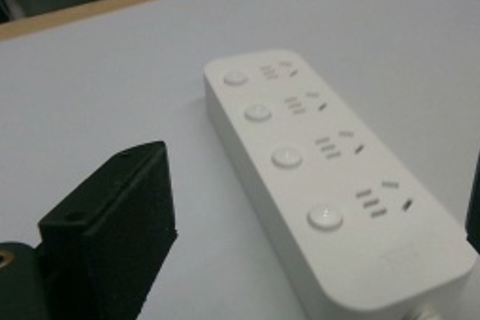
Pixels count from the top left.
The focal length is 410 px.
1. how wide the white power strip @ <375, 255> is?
2.9 in
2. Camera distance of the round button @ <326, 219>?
6.9 in
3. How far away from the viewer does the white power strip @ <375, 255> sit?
6.4 in
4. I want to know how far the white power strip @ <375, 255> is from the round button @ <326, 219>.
1.0 in
